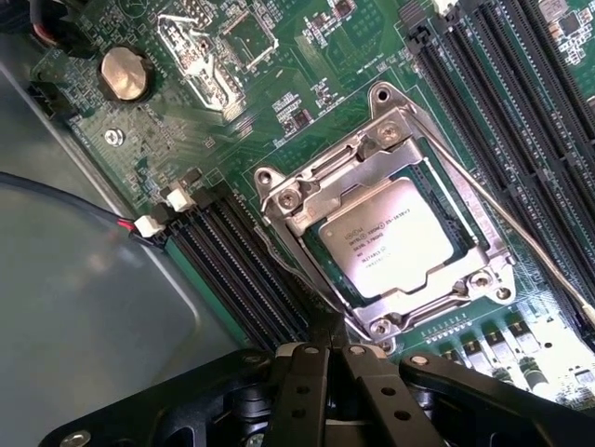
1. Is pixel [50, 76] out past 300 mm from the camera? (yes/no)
no
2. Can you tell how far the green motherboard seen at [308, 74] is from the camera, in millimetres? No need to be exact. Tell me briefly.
It's roughly 139 mm from the lens.
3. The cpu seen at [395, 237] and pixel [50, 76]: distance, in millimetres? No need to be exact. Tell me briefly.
About 164 mm.
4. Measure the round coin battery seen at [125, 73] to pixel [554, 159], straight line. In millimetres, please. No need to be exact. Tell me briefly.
Approximately 167 mm.
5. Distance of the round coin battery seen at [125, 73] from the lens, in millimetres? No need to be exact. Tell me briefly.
Maybe 147 mm.
